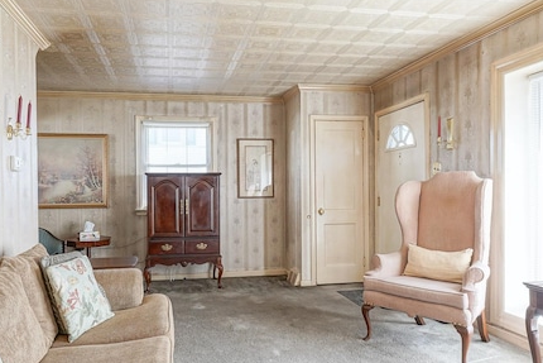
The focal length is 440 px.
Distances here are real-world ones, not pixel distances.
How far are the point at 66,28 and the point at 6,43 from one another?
0.58 metres

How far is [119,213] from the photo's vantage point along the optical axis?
19.1 feet

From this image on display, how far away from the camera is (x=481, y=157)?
3530 millimetres

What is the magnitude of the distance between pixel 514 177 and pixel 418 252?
93cm

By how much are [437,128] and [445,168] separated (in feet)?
1.31

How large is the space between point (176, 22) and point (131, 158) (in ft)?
9.33

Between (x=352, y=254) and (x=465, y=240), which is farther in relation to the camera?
(x=352, y=254)

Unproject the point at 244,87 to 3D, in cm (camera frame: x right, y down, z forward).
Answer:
(-33, -117, 561)

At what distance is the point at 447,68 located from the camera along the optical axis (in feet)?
13.1

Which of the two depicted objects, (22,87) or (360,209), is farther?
(360,209)

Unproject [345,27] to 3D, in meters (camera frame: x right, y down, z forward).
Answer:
(0.60, -1.24, 3.57)

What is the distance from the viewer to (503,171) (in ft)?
10.8

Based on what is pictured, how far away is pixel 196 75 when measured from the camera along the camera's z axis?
4988 millimetres

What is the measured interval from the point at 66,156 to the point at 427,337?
4.77 meters

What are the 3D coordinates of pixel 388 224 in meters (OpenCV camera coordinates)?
(1.40, 0.51, 5.15)

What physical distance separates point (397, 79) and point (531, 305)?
328cm

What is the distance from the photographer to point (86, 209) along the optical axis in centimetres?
576

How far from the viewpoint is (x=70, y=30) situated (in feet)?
12.0

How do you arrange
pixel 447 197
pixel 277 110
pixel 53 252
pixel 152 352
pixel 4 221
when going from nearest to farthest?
pixel 152 352 < pixel 4 221 < pixel 447 197 < pixel 53 252 < pixel 277 110

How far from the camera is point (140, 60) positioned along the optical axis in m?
4.44

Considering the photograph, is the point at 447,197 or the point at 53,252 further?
the point at 53,252

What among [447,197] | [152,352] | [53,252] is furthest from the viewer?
[53,252]

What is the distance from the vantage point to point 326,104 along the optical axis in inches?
217
